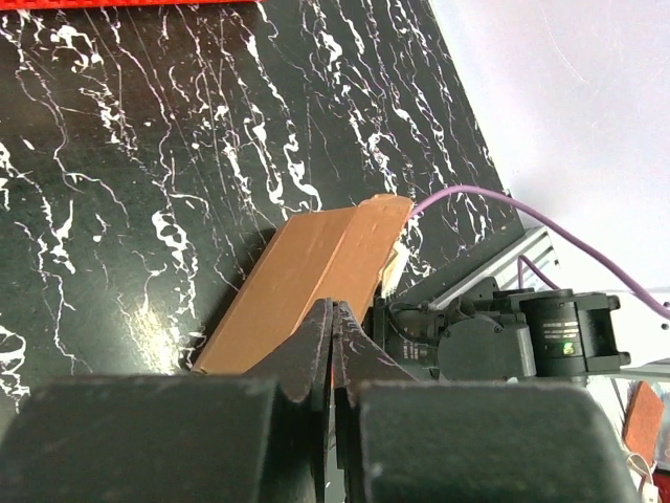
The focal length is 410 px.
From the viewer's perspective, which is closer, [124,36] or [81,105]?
[81,105]

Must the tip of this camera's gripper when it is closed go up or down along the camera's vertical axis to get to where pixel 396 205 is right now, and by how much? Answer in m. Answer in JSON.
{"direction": "up", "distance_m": 0.061}

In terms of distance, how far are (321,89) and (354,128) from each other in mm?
66

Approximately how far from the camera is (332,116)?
1.764ft

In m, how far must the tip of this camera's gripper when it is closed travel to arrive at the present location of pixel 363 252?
0.20

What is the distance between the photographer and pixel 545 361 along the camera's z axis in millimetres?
344

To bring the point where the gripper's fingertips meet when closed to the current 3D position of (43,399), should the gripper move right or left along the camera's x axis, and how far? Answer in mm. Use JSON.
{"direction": "left", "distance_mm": 22}

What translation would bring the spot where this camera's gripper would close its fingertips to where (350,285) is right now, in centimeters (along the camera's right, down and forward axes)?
(1.3, 0.6, 18.8)

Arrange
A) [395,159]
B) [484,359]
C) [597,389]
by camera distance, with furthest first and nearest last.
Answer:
1. [597,389]
2. [395,159]
3. [484,359]

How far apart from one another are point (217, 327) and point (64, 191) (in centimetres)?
18.3

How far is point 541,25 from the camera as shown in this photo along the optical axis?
0.64m

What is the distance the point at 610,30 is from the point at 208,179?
59.8 cm

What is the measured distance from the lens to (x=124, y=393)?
0.109ft

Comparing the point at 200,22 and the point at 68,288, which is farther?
the point at 200,22

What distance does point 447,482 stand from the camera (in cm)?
2.9

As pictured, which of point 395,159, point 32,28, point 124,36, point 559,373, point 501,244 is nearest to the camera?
point 559,373

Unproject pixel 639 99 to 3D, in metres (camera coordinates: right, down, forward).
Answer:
(0.438, -0.226, 0.584)

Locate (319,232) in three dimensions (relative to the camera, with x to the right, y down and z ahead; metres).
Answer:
(-0.016, -0.023, 0.397)

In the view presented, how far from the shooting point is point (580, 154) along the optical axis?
0.67m

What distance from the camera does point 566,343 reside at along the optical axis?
33.7 centimetres

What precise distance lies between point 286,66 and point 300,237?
0.791ft

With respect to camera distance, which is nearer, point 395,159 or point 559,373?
point 559,373

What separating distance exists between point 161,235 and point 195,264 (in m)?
0.04

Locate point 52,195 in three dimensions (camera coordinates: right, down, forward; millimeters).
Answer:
(-246, -52, 350)

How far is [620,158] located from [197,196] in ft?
2.07

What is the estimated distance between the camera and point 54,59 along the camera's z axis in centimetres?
36.8

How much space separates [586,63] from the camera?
0.61m
